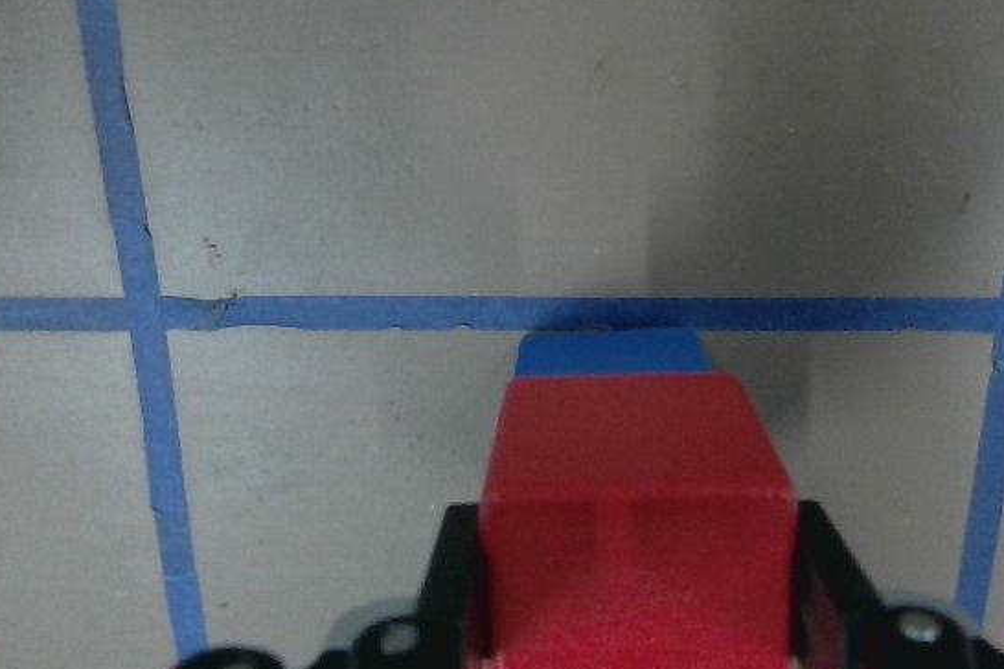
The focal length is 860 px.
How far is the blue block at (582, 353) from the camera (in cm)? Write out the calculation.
Physical size ~ 4.8 cm
Opposite edges: (517, 355), (702, 350)
Size in pixels = sqrt((702 - 517)**2 + (355 - 350)**2) = 185 px
Distance = focal length * physical size / size in pixels = 860 * 4.8 / 185 = 22.3 cm
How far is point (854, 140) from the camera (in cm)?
21.9
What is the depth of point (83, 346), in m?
0.237
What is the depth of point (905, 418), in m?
0.240
